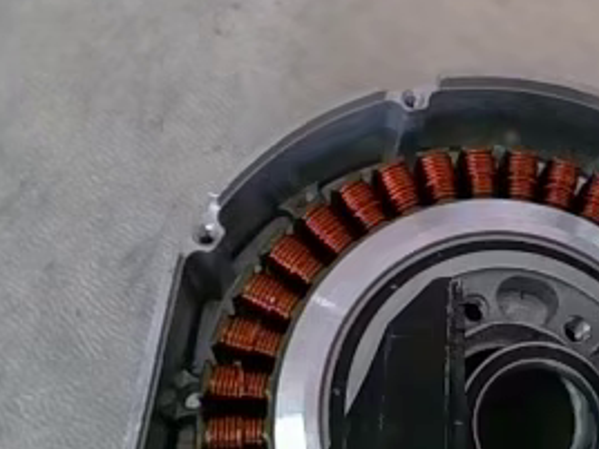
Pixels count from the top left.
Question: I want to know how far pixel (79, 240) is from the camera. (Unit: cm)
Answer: around 12.4 centimeters

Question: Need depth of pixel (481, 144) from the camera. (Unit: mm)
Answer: around 118 millimeters

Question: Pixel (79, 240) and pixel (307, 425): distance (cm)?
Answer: around 4.3 centimeters

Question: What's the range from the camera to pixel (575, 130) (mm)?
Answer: around 112 millimeters

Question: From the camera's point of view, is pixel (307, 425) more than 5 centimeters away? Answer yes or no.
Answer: yes

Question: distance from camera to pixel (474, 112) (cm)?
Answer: around 11.4 centimeters

